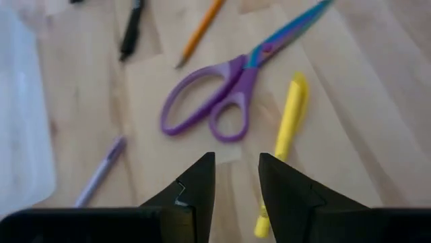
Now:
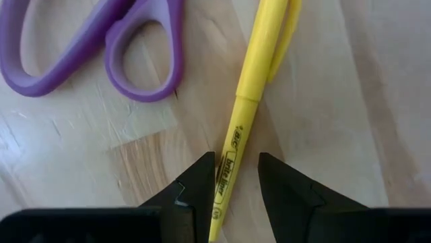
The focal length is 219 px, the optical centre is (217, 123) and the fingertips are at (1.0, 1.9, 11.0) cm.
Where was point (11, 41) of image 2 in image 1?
[166, 109]
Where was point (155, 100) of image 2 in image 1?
[231, 141]
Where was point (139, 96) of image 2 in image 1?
[223, 138]
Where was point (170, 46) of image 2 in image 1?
[242, 114]
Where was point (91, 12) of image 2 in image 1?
[206, 99]
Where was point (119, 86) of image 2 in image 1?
[214, 132]
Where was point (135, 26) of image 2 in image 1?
[226, 105]
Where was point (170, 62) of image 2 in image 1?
[242, 122]
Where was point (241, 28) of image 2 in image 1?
[279, 110]
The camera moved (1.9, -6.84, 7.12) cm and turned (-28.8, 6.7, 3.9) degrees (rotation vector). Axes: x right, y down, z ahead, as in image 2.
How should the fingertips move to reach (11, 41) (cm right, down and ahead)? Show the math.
Same point in image 1: (166, 109)
Lens distortion: small
With the camera's turn undone = (166, 109) rotated by (28.8, -6.7, -3.9) degrees = (120, -14)
Disparity in x = 120 − 11 = 109 px
Pixels from centre = 120 − 217 = -97 px
Depth = (focal length × move right − pixels from centre × move ahead) ÷ disparity = (219 × 1.9 − (-97) × 7.12) ÷ 109 = (416.1 − (-690.64)) ÷ 109 = 1106.74 ÷ 109 = 10.2 cm
Right of the camera = (x − centre x) × depth ÷ focal length = (11 − 217) × 10.2 ÷ 219 = -9.6 cm
Down from the camera = (y − centre y) × depth ÷ focal length = (41 − 123) × 10.2 ÷ 219 = -3.8 cm
From the fingertips = (right, down, depth) − fingertips = (-9.6, -3.8, 10.2) − (1.0, 1.9, 11.0) = (-10.6, -5.7, -0.8) cm
Would closing now pinch that exact spot? no
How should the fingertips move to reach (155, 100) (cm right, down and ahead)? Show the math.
Same point in image 1: (231, 141)
Lens distortion: small
With the camera's turn undone = (231, 141) rotated by (28.8, -6.7, -3.9) degrees = (202, 25)
Disparity in y = 25 − 100 = -75 px
Pixels from centre = 25 − 123 = -98 px
Depth = (focal length × move down − pixels from centre × move ahead) ÷ disparity = (219 × (-6.84) − (-98) × 7.12) ÷ (-75) = (-1497.96 − (-697.76)) ÷ (-75) = -800.2 ÷ (-75) = 10.7 cm
Right of the camera = (x − centre x) × depth ÷ focal length = (155 − 217) × 10.7 ÷ 219 = -3.0 cm
Down from the camera = (y − centre y) × depth ÷ focal length = (100 − 123) × 10.7 ÷ 219 = -1.1 cm
From the fingertips = (right, down, depth) − fingertips = (-3.0, -1.1, 10.7) − (1.0, 1.9, 11.0) = (-4.0, -3.0, -0.3) cm
Would closing now pinch that exact spot? no
